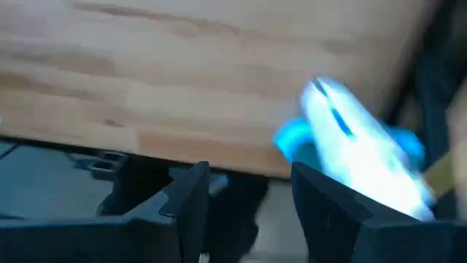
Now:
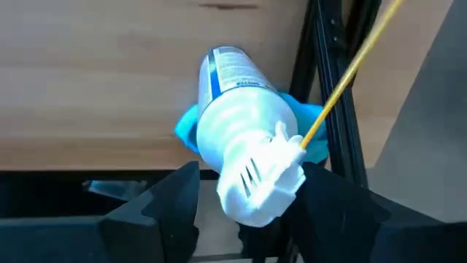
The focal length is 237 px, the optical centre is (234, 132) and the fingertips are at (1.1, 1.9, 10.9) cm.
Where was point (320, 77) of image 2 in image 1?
[420, 113]
